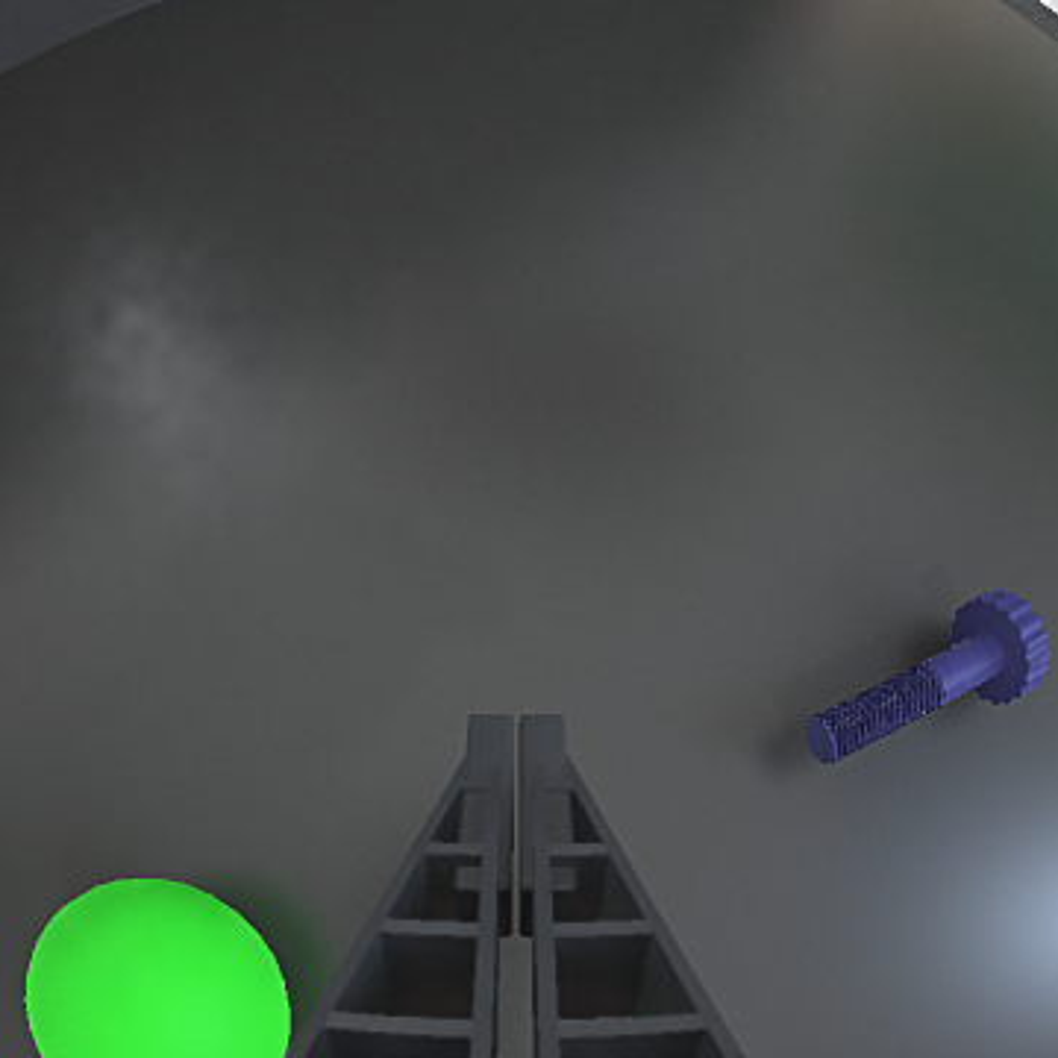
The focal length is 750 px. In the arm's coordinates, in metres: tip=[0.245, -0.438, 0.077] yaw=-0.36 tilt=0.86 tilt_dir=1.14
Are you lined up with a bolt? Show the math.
Bolt: pixel (897, 700)
Going straight down, the gripper lands at: (485, 795)
Gap right in the picture ≈ 0.119 m
Gap up in the picture ≈ 0.020 m
Picture right, in the arm's axes = (cos(yaw), sin(yaw)) = (cos(-0.36), sin(-0.36)) = (0.936, -0.352)
Picture up, in the arm's axes = (-sin(yaw), cos(yaw)) = (0.352, 0.936)
Move = gap right × picture right + gap up × picture up = 0.119 × (0.936, -0.352) + 0.020 × (0.352, 0.936) = (0.118, -0.023) m
New position = tip + move = (0.245, -0.438) + (0.118, -0.023) = (0.363, -0.461) m
Length of the move = √(0.118² + (-0.023)²) = 0.120 m
Lined up (within 0.02 m)? 0.120 ≥ 0.02, so no
